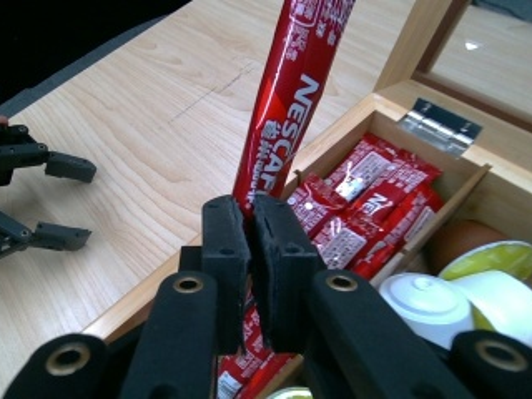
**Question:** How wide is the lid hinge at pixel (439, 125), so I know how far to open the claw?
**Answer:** 20 millimeters, roughly.

